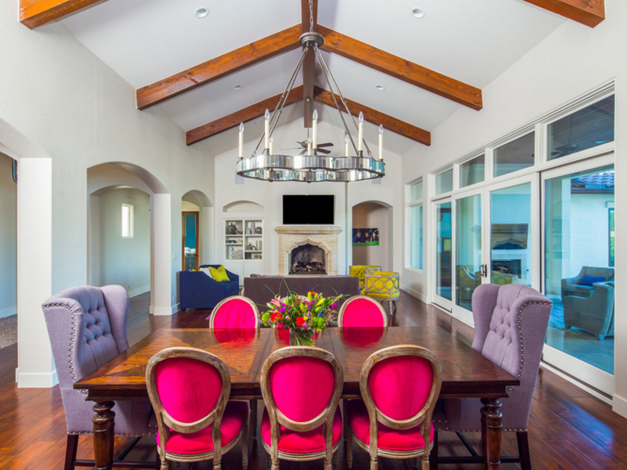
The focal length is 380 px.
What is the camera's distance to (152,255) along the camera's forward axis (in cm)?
663

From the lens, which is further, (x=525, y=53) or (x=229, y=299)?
(x=525, y=53)

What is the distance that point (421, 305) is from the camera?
289 inches

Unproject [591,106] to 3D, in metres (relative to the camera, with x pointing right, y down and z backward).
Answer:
(2.44, -1.13, -3.31)

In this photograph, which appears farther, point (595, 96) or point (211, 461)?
point (595, 96)

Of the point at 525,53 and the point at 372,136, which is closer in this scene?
the point at 525,53

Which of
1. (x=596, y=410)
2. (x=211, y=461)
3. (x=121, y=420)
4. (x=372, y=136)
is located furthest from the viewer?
(x=372, y=136)

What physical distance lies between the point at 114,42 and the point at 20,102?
1.49 metres

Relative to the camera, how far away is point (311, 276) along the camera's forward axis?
5656 mm

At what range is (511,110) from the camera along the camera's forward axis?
437 centimetres

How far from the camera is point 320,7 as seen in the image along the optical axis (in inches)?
183

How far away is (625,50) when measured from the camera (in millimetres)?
2764

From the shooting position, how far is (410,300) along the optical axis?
25.8 ft

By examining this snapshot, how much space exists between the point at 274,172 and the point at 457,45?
9.64 ft

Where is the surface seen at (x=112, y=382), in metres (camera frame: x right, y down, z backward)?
(-0.95, 0.69, -1.77)

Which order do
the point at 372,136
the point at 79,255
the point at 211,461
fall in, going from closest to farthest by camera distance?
1. the point at 211,461
2. the point at 79,255
3. the point at 372,136

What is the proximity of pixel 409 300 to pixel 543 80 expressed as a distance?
5111mm

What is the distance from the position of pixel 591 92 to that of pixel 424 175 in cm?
456

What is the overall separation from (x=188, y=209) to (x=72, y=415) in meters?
9.79

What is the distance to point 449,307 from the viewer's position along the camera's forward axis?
6628mm

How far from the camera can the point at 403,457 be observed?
5.73 feet

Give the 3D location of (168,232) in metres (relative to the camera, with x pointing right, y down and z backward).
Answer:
(-2.52, -0.05, -6.54)

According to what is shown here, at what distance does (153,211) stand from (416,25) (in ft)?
16.3
